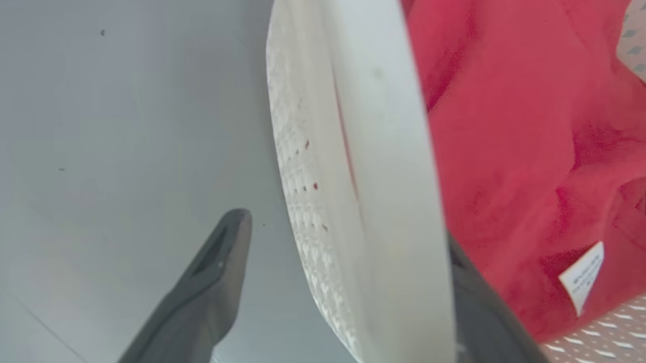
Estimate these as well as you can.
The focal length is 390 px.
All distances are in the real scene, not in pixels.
Between the spot at x=433, y=16 and the spot at x=526, y=39, the distance is 1.6 in.
The estimated distance from the spot at x=521, y=129 to the spot at x=624, y=325 is 4.4 in.
The z-distance from the camera to the spot at x=433, y=16 is 6.0 in.
The distance from the camera to the spot at x=521, y=129 is 6.0 in.
Comparing the spot at x=624, y=325 with the spot at x=602, y=167, the nearer to the camera is the spot at x=602, y=167.
